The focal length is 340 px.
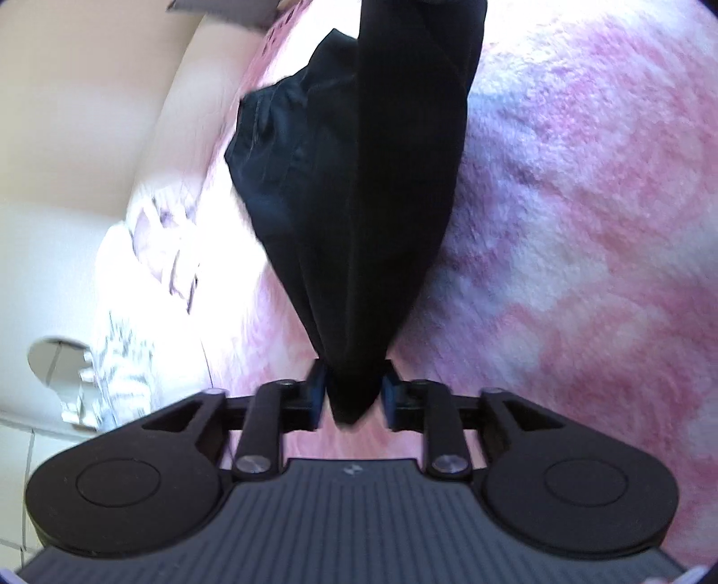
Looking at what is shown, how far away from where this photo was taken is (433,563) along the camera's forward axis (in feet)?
0.124

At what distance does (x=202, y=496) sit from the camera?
4.9 centimetres

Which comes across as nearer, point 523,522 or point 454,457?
point 523,522

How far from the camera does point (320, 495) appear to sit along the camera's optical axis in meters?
0.054

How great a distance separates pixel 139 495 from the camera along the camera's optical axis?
0.045 meters

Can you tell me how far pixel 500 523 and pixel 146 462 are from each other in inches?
2.80

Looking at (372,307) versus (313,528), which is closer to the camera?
(313,528)

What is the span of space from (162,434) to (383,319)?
0.098 m

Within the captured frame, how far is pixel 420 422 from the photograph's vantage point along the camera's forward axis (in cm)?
9.9

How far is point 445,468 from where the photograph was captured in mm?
61

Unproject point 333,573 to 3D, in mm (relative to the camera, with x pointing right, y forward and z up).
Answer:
(-4, 36, -40)

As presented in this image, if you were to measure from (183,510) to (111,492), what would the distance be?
1.7 cm

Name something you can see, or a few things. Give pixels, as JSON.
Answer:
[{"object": "pink rose-patterned bedspread", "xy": [583, 224]}, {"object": "black garment", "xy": [359, 179]}, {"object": "cream floor", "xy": [90, 112]}]

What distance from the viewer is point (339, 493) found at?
0.178 ft

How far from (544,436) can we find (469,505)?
0.094 ft

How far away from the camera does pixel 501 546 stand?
39mm

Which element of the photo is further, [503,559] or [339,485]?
[339,485]

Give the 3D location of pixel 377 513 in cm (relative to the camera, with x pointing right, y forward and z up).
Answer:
(0.3, 5.0, -3.7)
